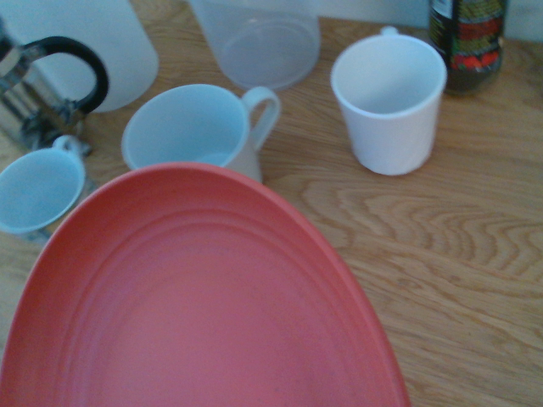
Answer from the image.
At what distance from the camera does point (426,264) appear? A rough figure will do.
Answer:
Point (426,264) sits about 39 centimetres away.
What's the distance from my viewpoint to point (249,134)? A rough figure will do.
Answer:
Roughly 39 centimetres from the viewpoint.
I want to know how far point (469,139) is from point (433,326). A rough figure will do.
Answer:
Just about 17 centimetres.
